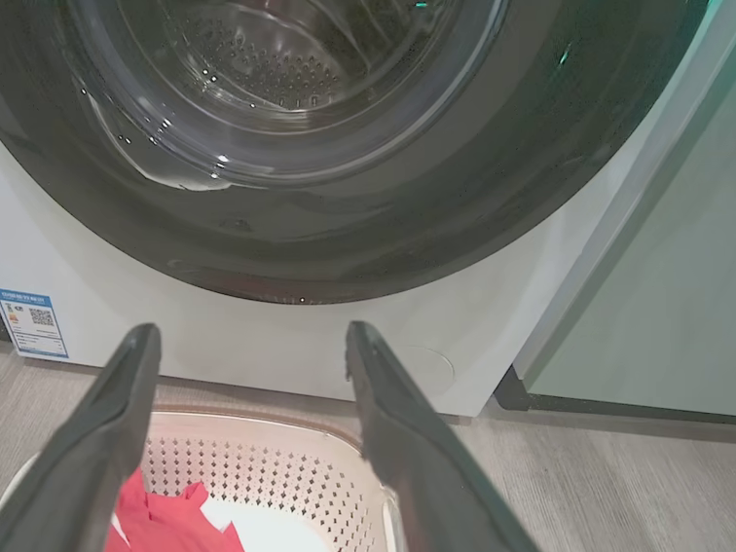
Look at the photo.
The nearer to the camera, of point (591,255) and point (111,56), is point (111,56).
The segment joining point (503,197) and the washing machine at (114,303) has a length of 40.4 centimetres.
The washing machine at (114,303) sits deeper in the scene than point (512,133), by 14.5 centimetres.
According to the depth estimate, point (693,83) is 40.3 centimetres from the camera.
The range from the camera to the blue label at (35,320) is 50.7 centimetres.
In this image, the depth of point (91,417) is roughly 7.1 centimetres.
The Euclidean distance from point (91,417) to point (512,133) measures 33.2 centimetres.
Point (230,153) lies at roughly 40.1 centimetres from the camera.
